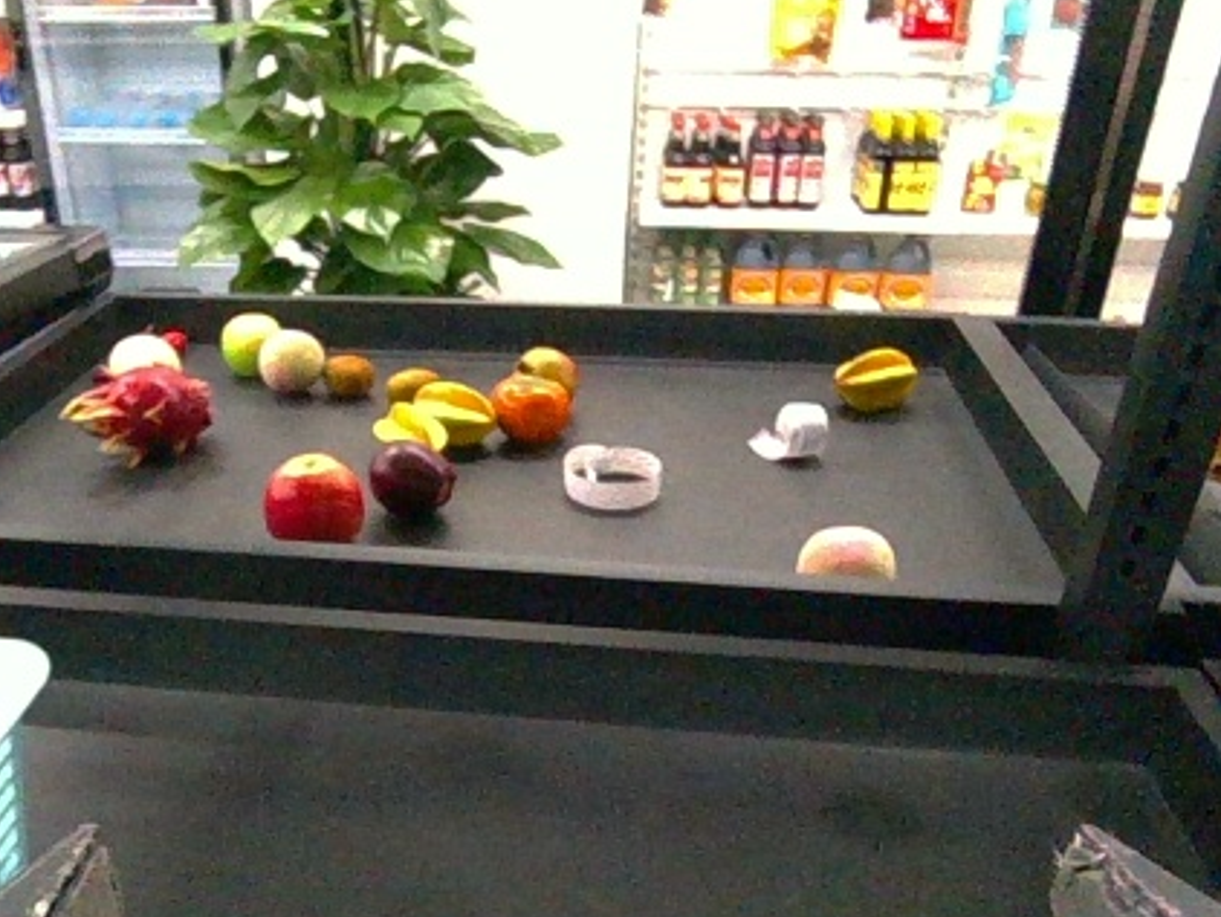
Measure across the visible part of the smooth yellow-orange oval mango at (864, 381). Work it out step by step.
Physical size ≈ 9.8 cm
Edges: (834, 381), (918, 381)
Size in pixels = 918 - 834 = 84 px
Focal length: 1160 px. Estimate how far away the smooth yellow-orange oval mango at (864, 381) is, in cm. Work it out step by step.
Distance = focal length · physical size / size in pixels = 1160 · 9.8 / 84 = 135.3 cm
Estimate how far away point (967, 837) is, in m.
0.732
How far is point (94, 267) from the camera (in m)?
1.599
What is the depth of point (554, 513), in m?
1.144
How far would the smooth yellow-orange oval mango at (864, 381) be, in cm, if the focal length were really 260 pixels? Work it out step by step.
Distance = focal length · physical size / size in pixels = 260 · 9.8 / 84 = 30.3 cm
